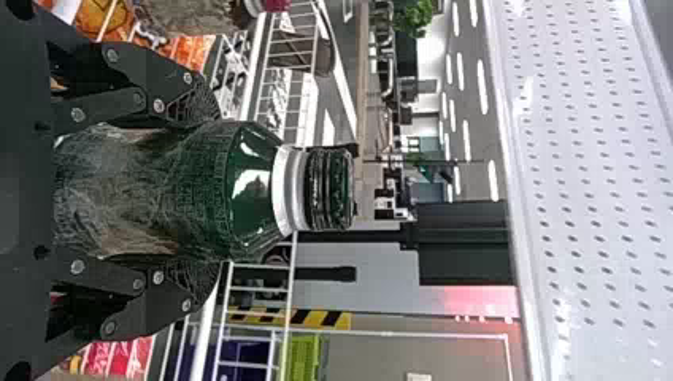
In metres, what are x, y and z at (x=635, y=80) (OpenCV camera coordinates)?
(0.354, -0.132, 0.407)

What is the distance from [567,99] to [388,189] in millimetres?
7003

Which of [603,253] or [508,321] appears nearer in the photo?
[603,253]

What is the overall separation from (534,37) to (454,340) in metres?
1.581

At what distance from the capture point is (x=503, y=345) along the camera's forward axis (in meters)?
1.656

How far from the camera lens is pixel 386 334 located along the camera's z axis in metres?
1.633

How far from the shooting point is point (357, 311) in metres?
1.915

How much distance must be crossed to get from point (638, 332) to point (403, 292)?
65.21 inches

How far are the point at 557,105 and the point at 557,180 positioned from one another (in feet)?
0.327

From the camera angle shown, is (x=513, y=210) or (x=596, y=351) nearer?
(x=596, y=351)

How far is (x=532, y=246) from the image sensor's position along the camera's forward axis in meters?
0.355

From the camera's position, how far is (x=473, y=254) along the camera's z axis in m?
1.271

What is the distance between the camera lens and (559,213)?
1.191 feet

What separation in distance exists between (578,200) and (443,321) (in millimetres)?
1616

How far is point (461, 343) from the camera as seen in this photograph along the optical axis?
1679mm

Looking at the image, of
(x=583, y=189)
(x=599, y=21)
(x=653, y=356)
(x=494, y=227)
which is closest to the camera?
(x=653, y=356)

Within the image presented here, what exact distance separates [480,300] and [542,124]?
5.442 ft

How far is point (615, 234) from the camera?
346 mm

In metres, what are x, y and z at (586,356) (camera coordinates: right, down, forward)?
(0.227, 0.152, 0.312)

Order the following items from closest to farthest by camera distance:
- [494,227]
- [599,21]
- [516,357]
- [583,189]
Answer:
1. [583,189]
2. [599,21]
3. [494,227]
4. [516,357]

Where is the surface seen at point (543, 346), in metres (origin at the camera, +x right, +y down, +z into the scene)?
(0.193, 0.147, 0.321)

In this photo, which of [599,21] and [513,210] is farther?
[599,21]

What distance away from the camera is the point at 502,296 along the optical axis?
1827mm
